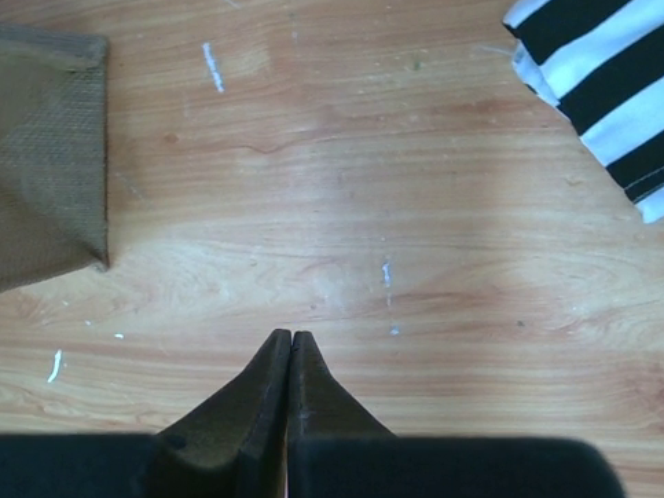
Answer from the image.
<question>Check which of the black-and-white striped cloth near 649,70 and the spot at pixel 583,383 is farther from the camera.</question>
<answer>The spot at pixel 583,383.</answer>
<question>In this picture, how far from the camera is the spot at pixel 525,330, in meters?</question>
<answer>0.270 m.</answer>
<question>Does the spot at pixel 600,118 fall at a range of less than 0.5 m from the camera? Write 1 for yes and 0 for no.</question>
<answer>1</answer>
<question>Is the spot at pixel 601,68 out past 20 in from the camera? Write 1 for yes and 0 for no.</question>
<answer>0</answer>
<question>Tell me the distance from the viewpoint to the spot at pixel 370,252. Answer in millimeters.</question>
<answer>285 mm.</answer>
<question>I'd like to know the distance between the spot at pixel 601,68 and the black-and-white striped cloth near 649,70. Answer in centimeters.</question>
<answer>1.8 cm.</answer>
